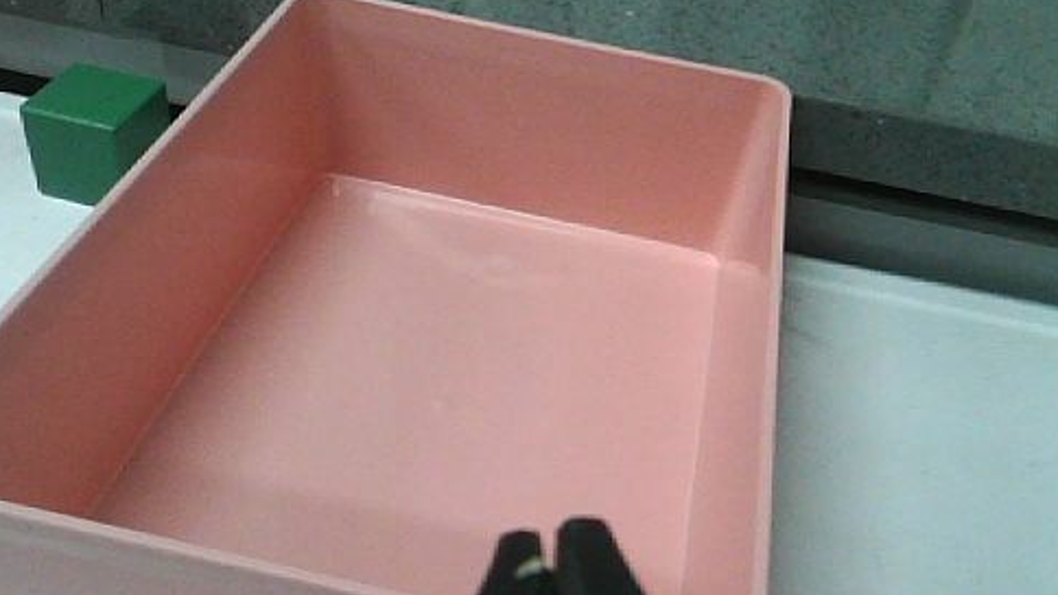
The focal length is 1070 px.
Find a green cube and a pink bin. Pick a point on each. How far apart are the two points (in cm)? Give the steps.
Green cube: at (88, 125), depth ≈ 50.5 cm
Pink bin: at (433, 289), depth ≈ 51.4 cm
Offset across the image ≈ 17.7 cm
Depth offset = 51.4 − 50.5 = 0.9 cm
Straight-line distance = √(offset across the image² + depth offset²) = √(17.7² + 0.9²) = 17.7 cm
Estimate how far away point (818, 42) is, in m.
0.558
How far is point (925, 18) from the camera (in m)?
0.596
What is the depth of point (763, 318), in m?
0.390
